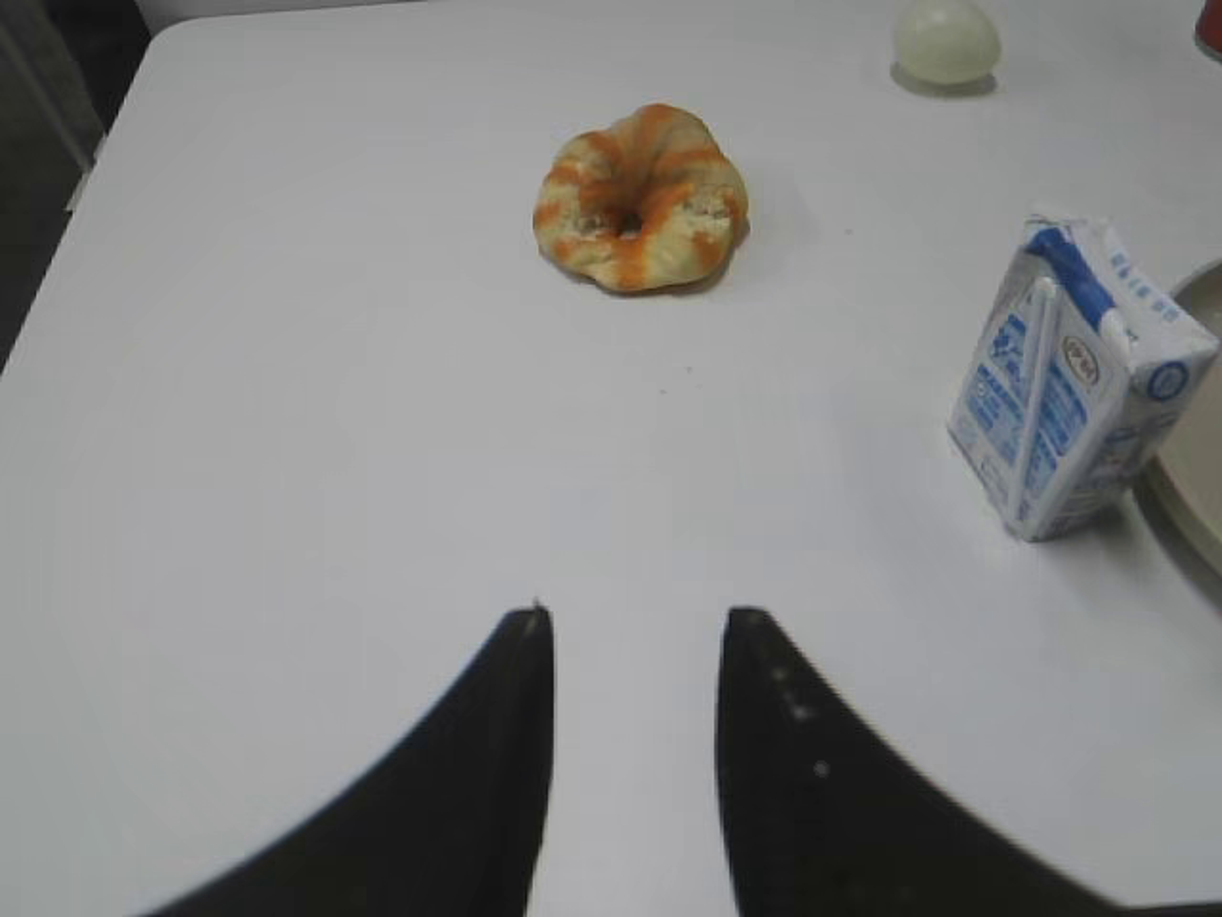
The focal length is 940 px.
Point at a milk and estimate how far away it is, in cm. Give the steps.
Position in the image: (1074, 377)
Edge pixels: (978, 338), (1163, 437)
Size in pixels = √((1163 - 978)² + (437 - 338)²) = 210 px
True size ≈ 6.8 cm
Depth = focal length × true size / size in pixels = 940 × 6.8 / 210 = 30.4 cm
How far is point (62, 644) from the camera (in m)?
0.339
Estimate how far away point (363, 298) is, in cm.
44.0
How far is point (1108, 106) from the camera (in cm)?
52.2
